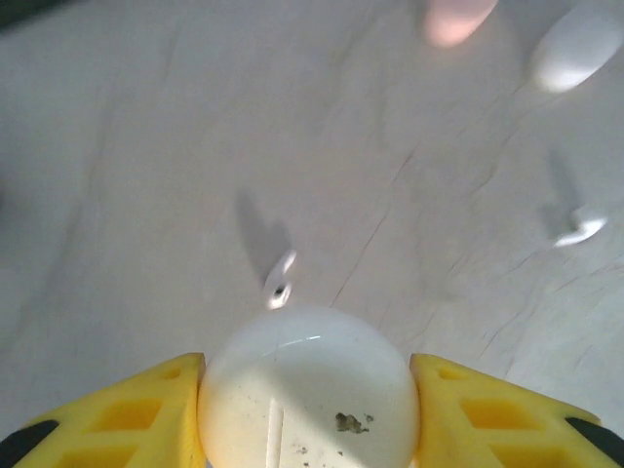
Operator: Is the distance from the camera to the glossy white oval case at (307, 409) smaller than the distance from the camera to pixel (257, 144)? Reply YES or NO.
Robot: YES
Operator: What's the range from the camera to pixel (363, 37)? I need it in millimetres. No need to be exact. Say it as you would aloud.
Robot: Two hundred sixty-five millimetres
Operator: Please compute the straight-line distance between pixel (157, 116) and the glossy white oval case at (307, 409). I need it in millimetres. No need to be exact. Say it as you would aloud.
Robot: Two hundred sixteen millimetres
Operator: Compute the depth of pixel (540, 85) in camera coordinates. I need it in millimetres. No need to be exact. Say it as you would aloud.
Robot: Two hundred sixty-three millimetres
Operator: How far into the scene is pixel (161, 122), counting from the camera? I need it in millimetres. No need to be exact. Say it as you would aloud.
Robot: Two hundred thirty-five millimetres
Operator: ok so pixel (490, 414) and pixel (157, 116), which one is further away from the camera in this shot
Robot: Pixel (157, 116)
